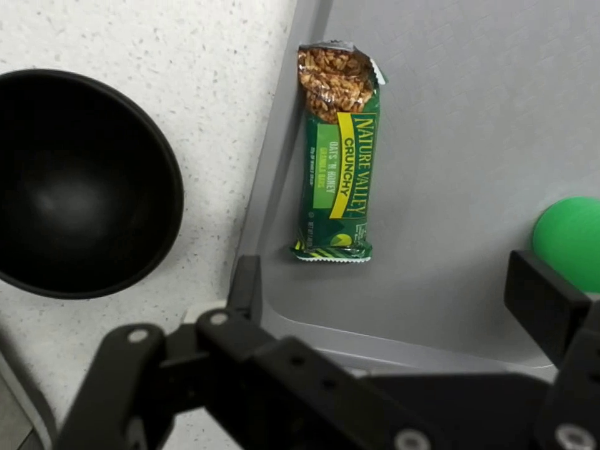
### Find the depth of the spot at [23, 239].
26.7 centimeters.

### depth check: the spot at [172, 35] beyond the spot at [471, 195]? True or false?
false

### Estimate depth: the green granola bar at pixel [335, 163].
Roughly 27.3 centimeters.

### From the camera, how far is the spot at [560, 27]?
Roughly 27.9 centimeters from the viewpoint.

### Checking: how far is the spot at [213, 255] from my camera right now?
About 31.8 centimeters from the camera.

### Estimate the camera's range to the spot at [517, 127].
Around 29.9 centimeters.

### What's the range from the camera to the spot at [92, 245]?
The camera is 28.6 centimeters from the spot at [92, 245].

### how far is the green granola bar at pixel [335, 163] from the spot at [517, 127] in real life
Around 12.7 centimeters, point to point.

